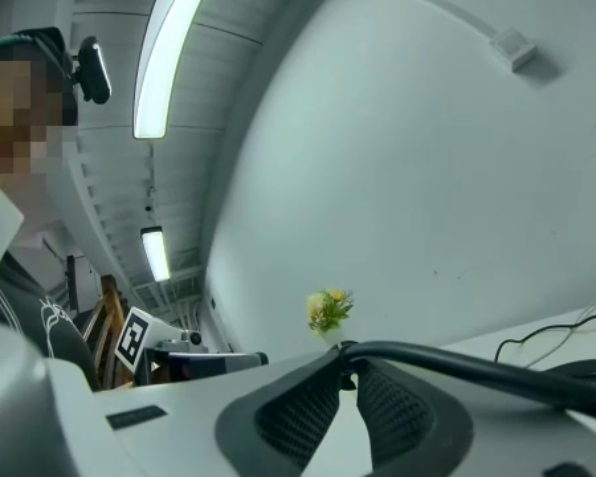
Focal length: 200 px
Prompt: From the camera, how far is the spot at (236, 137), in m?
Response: The spot at (236, 137) has a depth from the camera of 1.453m.

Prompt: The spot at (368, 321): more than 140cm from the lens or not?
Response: no

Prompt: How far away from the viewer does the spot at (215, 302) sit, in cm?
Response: From the viewpoint of this photo, the spot at (215, 302) is 301.2cm away.

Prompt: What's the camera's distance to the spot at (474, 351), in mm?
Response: The z-distance from the camera to the spot at (474, 351) is 321mm.

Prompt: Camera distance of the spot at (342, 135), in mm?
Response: The spot at (342, 135) sits 681mm from the camera.

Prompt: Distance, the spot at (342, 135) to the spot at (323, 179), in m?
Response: The spot at (323, 179) lies at a distance from the spot at (342, 135) of about 0.184m.

